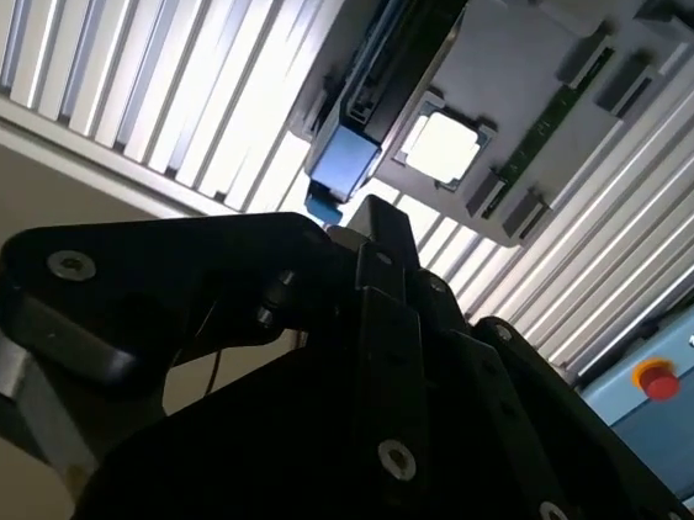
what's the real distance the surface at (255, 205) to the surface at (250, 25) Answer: About 13.0 centimeters
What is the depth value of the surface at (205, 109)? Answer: About 34.4 centimeters
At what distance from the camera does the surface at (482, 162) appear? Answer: About 35.0 centimeters
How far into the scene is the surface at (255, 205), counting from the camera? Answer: About 38.2 centimeters
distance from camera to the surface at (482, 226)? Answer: About 37.7 centimeters
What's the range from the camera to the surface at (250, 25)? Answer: About 31.5 centimeters
